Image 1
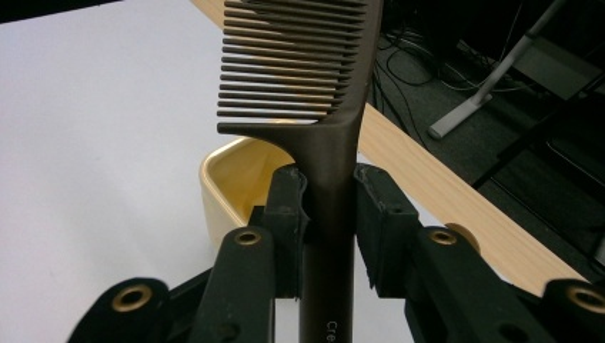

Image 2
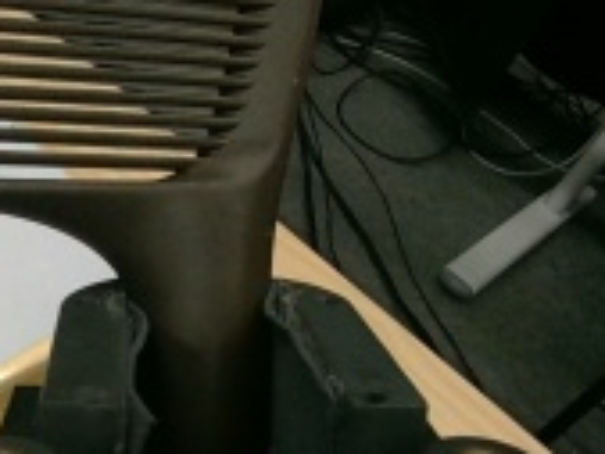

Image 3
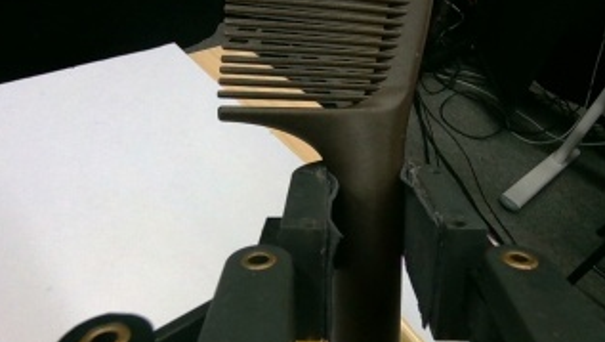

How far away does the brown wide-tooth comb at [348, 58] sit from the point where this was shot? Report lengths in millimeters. Maybe 98 mm.
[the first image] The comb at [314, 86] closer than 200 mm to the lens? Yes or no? Yes
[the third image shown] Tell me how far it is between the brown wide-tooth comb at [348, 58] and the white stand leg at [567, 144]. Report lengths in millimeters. Close to 1633 mm.
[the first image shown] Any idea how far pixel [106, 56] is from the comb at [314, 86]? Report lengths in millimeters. I get 389 mm.
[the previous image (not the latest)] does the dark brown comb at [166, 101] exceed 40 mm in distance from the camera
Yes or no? Yes
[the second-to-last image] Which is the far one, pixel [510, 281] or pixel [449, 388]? It's pixel [510, 281].
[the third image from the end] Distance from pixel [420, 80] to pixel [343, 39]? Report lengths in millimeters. Estimated: 1669 mm.
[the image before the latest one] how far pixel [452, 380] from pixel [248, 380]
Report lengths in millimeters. Straight line: 338 mm.
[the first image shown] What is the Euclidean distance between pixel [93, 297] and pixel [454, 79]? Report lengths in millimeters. 1829 mm
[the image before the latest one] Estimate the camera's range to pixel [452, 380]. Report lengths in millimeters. Pixel [452, 380] sits about 420 mm away.
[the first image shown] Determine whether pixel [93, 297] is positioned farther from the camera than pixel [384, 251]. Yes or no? Yes
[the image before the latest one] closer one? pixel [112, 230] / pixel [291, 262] Pixel [112, 230] is the nearer one.
